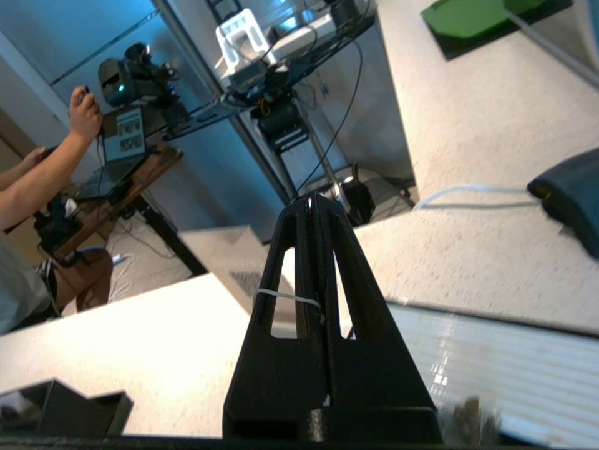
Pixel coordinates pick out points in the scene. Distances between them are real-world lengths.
(1) What's the spatial distance between point (113,209) and point (109,19)?
Solution: 2.4ft
(2) What's the spatial distance between point (518,95) and the pouch at (466,422)?
Solution: 1.8ft
(3) What's the spatial distance between point (287,55) and point (213,395)?
Solution: 3.6ft
